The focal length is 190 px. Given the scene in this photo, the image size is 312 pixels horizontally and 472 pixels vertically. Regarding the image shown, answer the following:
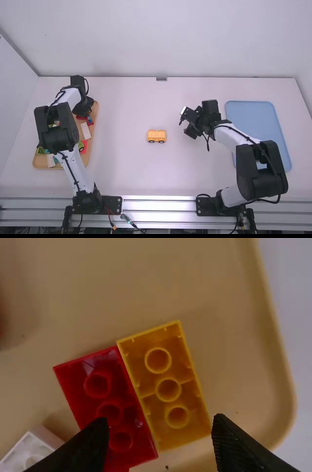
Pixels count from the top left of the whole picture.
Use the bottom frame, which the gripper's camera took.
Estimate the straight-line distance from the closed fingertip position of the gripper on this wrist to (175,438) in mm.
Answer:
15

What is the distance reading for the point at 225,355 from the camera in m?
0.121

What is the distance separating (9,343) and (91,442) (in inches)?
3.23

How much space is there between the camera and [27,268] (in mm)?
104

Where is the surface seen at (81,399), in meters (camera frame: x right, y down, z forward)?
(-0.040, 0.022, 0.097)

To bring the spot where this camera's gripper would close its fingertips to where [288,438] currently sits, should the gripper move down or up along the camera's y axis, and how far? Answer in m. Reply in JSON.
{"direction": "down", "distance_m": 0.025}

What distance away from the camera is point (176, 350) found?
0.098 m

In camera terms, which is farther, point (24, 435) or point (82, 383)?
point (24, 435)

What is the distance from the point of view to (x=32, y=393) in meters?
0.115

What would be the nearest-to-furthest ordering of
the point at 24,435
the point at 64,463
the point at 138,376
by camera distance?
the point at 64,463 < the point at 138,376 < the point at 24,435

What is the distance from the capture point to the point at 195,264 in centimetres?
11.1

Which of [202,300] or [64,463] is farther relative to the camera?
[202,300]

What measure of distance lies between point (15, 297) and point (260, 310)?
144 mm

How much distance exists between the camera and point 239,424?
0.424ft

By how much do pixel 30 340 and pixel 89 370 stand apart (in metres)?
0.045

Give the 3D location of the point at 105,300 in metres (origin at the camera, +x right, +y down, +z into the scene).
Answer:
(-0.031, -0.033, 0.110)

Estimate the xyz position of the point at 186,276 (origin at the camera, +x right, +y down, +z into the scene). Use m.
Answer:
(0.015, -0.047, 0.111)

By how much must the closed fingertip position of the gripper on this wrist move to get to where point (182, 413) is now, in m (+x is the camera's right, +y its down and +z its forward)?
(0.012, -0.004, 0.009)

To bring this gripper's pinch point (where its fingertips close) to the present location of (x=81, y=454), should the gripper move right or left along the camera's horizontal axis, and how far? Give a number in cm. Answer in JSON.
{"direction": "left", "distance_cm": 2.7}

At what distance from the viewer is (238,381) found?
0.124 m

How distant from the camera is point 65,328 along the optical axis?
0.111m

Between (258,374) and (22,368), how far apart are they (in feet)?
0.483

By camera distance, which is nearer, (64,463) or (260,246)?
(64,463)

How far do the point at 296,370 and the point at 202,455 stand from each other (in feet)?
0.284

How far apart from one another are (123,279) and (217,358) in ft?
0.243

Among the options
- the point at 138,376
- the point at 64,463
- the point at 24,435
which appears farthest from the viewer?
the point at 24,435

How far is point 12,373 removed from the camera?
0.112 metres
